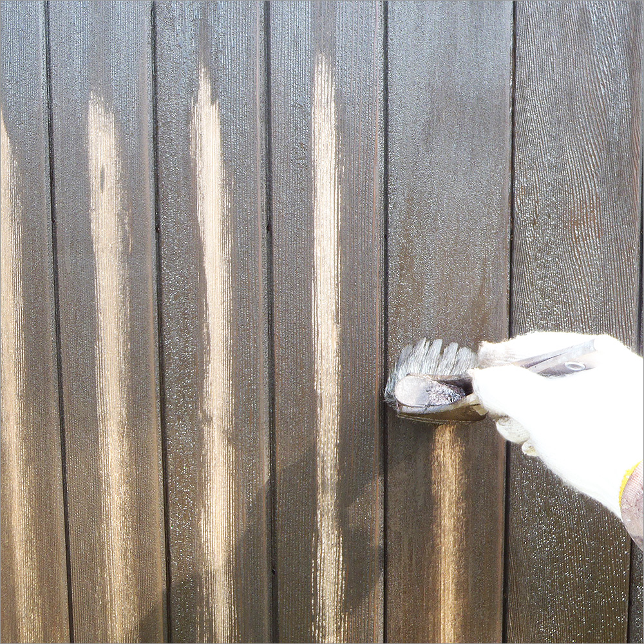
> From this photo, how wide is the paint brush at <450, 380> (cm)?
Something like 7.8 cm.
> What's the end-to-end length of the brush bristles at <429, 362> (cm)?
Probably 8.9 cm.
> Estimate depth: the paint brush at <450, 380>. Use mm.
634 mm, roughly.
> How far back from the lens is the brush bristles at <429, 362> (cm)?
The brush bristles at <429, 362> sits about 67.8 cm away.
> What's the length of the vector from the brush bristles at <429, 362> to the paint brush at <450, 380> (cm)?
roughly 4.9 cm
